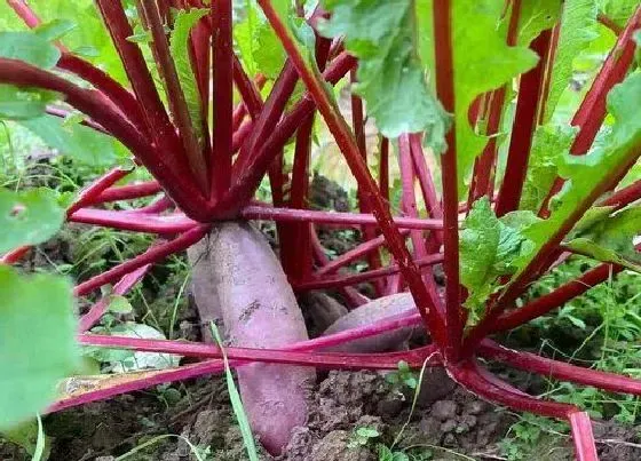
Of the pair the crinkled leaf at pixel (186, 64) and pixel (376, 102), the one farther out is the crinkled leaf at pixel (186, 64).
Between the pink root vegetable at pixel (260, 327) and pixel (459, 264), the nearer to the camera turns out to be pixel (459, 264).
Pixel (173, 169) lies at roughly 92.7 centimeters from the camera.
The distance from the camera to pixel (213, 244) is 100.3 centimeters.
